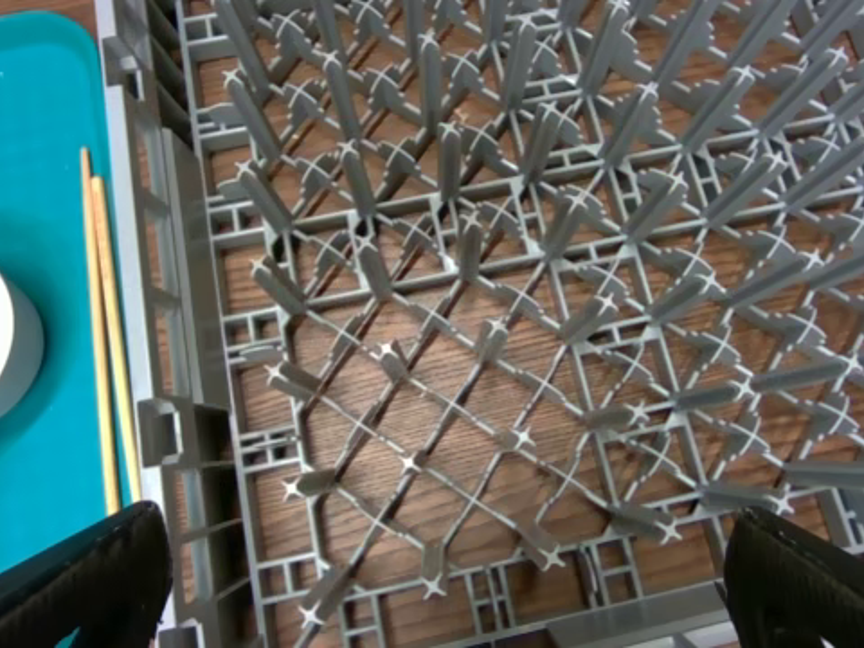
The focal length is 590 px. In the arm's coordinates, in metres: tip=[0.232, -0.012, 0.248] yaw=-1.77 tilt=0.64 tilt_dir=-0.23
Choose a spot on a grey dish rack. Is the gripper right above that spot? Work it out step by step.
Grey dish rack: at (558, 324)
Spot straight below the gripper: (438, 471)
Offset right in the image ≈ 0.072 m
Offset up in the image ≈ 0.086 m
Image right, in the arm's axes = (cos(yaw), sin(yaw)) = (cos(-1.77), sin(-1.77)) = (-0.198, -0.980)
Image up, in the arm's axes = (-sin(yaw), cos(yaw)) = (0.980, -0.198)
Move = offset right · image right + offset up · image up = 0.072 · (-0.198, -0.980) + 0.086 · (0.980, -0.198) = (0.070, -0.088) m
New position = tip + move = (0.232, -0.012) + (0.070, -0.088) = (0.302, -0.100) m
Length of the move = √(0.070² + (-0.088)²) = 0.112 m
Lined up (within 0.02 m)? 0.112 ≥ 0.02, so no
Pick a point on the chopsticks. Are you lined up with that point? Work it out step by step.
Chopsticks: at (99, 324)
Spot straight below the gripper: (438, 471)
Offset right in the image ≈ -0.210 m
Offset up in the image ≈ 0.086 m
Image right, in the arm's axes = (cos(yaw), sin(yaw)) = (cos(-1.77), sin(-1.77)) = (-0.198, -0.980)
Image up, in the arm's axes = (-sin(yaw), cos(yaw)) = (0.980, -0.198)
Move = offset right · image right + offset up · image up = -0.210 · (-0.198, -0.980) + 0.086 · (0.980, -0.198) = (0.126, 0.189) m
New position = tip + move = (0.232, -0.012) + (0.126, 0.189) = (0.358, 0.177) m
Length of the move = √(0.126² + 0.189²) = 0.227 m
Lined up (within 0.02 m)? 0.227 ≥ 0.02, so no
